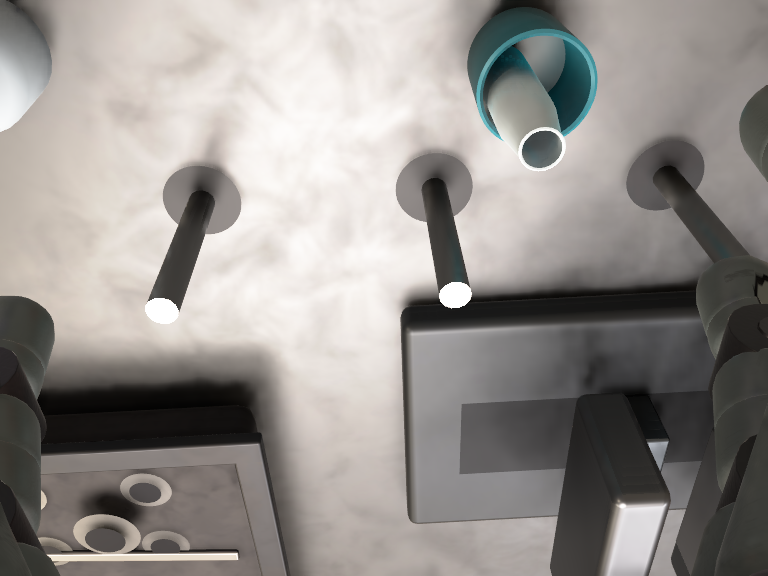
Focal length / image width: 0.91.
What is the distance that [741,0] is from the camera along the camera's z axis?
0.478m

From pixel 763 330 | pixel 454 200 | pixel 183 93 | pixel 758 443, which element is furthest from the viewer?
pixel 454 200

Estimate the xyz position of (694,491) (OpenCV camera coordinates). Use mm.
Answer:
(264, 173, 601)

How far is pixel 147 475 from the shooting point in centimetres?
63.5

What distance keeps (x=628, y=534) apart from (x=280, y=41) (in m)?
0.412

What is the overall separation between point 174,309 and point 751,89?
0.434 metres

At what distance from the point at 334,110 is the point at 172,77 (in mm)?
115

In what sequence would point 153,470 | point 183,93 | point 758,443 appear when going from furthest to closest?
point 153,470, point 183,93, point 758,443

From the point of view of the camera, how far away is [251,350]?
64.1 centimetres

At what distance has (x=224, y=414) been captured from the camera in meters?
0.651

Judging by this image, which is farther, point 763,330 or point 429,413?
point 429,413

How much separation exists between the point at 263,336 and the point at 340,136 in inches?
8.02

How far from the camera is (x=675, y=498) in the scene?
2.388 feet

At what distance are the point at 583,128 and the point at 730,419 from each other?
450 mm

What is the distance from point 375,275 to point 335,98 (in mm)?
157

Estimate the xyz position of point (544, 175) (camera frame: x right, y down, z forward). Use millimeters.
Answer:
(125, -88, 549)

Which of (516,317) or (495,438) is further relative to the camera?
(495,438)

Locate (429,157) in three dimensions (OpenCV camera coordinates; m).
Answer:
(0.034, -0.098, 0.533)

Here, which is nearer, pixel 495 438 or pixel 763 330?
pixel 763 330

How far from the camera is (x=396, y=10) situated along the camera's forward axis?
1.556 ft

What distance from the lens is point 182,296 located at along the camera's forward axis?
0.443 meters

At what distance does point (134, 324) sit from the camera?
61.9cm

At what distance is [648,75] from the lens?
1.660 feet
